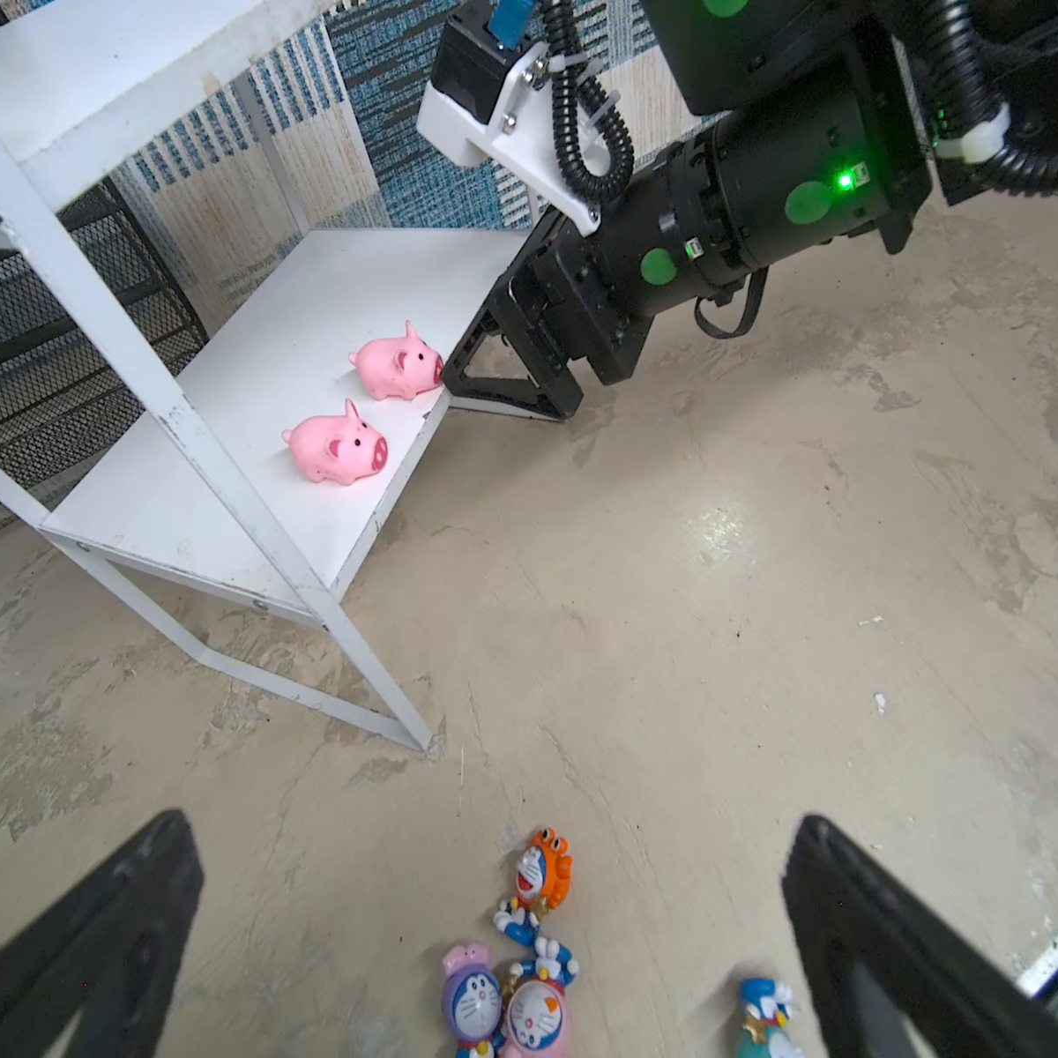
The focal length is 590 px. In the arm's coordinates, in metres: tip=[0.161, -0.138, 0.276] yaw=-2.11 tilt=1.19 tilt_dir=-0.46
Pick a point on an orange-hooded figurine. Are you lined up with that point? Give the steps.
Orange-hooded figurine: pixel (541, 871)
Where the gripper would land, going straight down: (604, 992)
Offset right in the picture ≈ -0.025 m
Offset up in the picture ≈ 0.046 m
Picture right, in the arm's axes = (cos(yaw), sin(yaw)) = (cos(-2.11), sin(-2.11)) = (-0.513, -0.858)
Picture up, in the arm's axes = (-sin(yaw), cos(yaw)) = (0.858, -0.513)
Move = offset right × picture right + offset up × picture up = -0.025 × (-0.513, -0.858) + 0.046 × (0.858, -0.513) = (0.052, -0.002) m
Goal = tip + move = (0.161, -0.138) + (0.052, -0.002) = (0.213, -0.140) m
Distance to move = √(0.052² + (-0.002)²) = 0.052 m
Lined up (within 0.02 m)? 0.052 ≥ 0.02, so no
